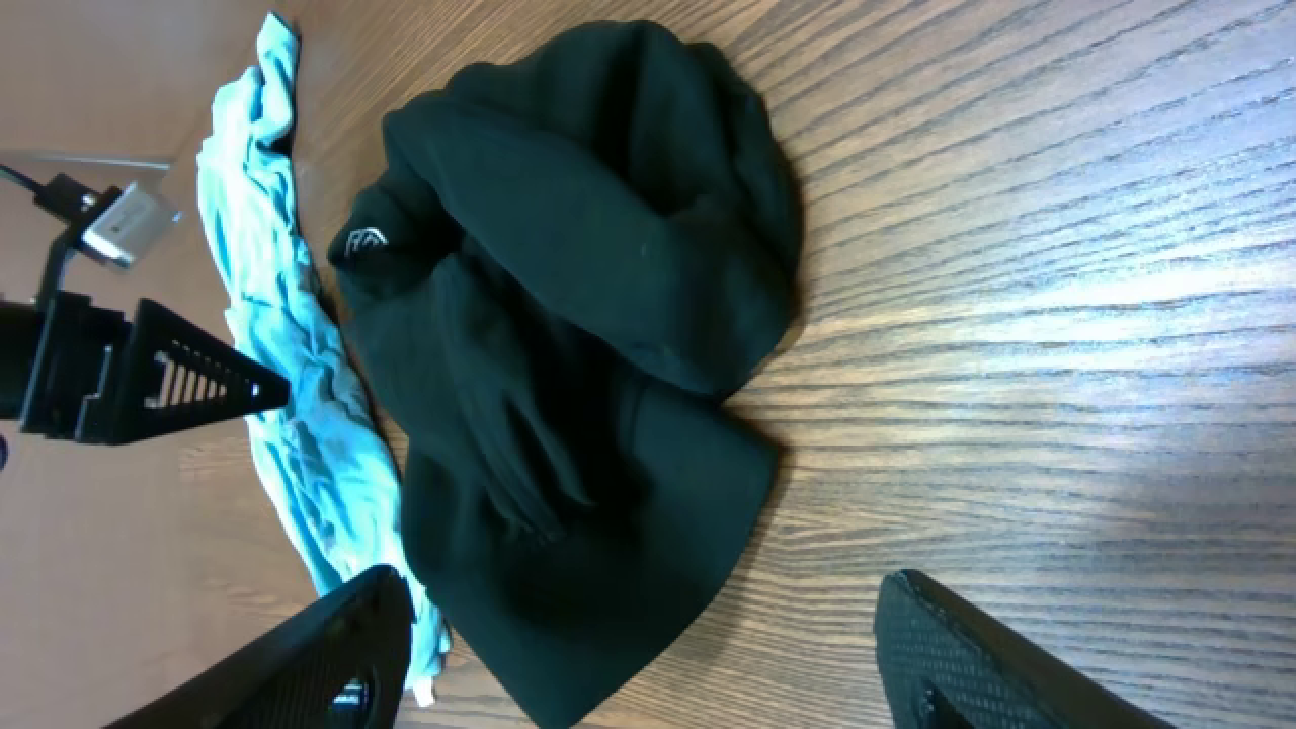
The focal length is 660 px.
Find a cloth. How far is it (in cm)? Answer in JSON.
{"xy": [563, 252], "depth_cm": 21.6}
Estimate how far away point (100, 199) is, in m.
0.323
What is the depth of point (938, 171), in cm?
20.4
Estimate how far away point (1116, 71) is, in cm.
17.2
